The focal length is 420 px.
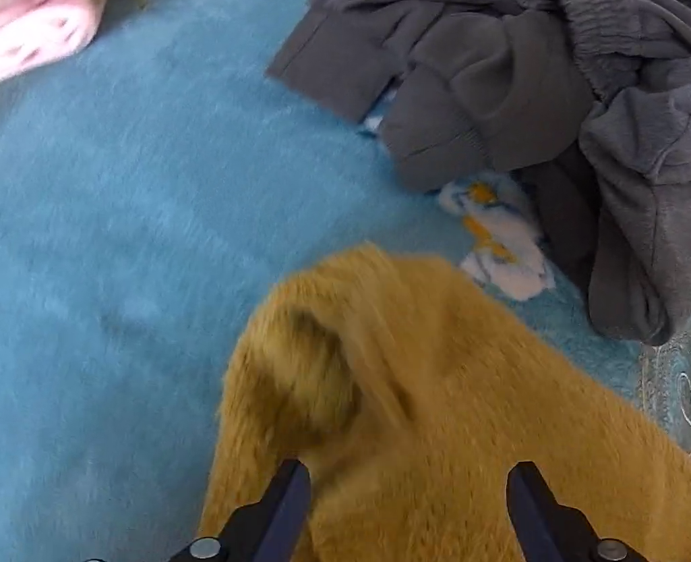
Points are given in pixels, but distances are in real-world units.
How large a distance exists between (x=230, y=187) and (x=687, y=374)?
44.3 cm

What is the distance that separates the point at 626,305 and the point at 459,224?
5.20 inches

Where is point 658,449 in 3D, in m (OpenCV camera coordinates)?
(0.222, 0.113, 0.216)

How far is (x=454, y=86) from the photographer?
0.728ft

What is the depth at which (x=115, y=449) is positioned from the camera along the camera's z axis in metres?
0.166

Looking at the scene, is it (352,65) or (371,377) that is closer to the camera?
(371,377)

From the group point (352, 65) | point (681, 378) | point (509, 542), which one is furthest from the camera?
point (681, 378)

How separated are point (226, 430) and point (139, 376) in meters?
0.057

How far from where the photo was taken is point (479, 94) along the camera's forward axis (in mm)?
220

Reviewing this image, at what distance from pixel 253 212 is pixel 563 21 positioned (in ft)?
0.738

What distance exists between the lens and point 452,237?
0.262 metres

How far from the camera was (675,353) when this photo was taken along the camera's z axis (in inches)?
12.32

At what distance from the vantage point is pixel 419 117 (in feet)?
0.759

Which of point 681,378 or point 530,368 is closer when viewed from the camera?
point 530,368

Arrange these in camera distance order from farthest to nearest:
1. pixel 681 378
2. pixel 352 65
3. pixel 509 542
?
1. pixel 681 378
2. pixel 352 65
3. pixel 509 542

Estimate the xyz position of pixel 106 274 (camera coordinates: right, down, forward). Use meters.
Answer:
(-0.126, -0.009, 0.193)

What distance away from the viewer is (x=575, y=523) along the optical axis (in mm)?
69

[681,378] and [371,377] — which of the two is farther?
[681,378]

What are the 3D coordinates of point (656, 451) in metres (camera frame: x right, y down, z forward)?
(0.220, 0.114, 0.215)

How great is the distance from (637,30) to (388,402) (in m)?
0.252

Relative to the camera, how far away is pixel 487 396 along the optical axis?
0.642 ft

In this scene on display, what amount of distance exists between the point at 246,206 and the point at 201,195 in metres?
0.027

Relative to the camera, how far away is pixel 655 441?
0.218 metres
